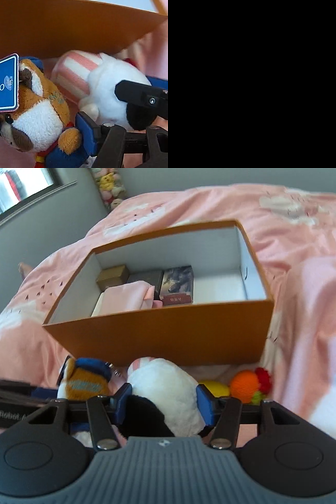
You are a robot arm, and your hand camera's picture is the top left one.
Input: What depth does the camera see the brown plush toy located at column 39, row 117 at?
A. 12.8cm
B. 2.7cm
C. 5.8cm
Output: A.
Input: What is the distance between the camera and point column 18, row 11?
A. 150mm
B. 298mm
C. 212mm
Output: A.
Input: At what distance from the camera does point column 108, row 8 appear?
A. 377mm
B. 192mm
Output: B.
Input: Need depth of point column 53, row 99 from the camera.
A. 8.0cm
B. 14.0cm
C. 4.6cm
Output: B.
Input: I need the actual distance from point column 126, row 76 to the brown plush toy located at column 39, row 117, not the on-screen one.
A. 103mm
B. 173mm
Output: A.
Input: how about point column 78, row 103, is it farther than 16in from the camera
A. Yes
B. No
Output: B.
